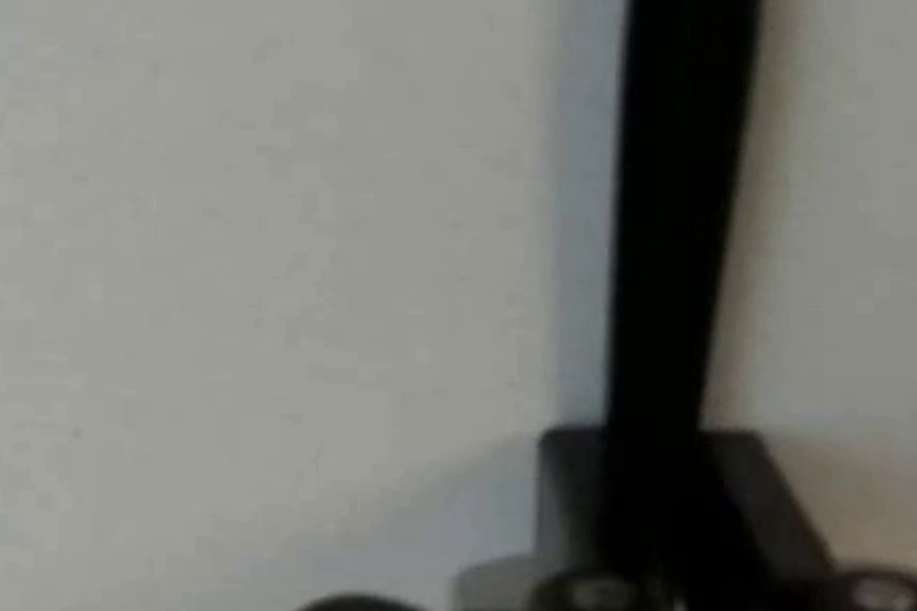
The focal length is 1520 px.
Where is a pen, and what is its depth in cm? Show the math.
Pixel: (685, 92)
Opposite edges: (616, 151), (738, 162)
Size in the image = sqrt((738 - 616)^2 + (162 - 151)^2) = 122 px
Actual size: about 1.2 cm
Distance from the camera = focal length * actual size / size in the image = 1520 * 1.2 / 122 = 15.0 cm
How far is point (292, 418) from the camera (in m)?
0.171
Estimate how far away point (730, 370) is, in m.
0.169
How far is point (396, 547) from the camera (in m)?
0.178
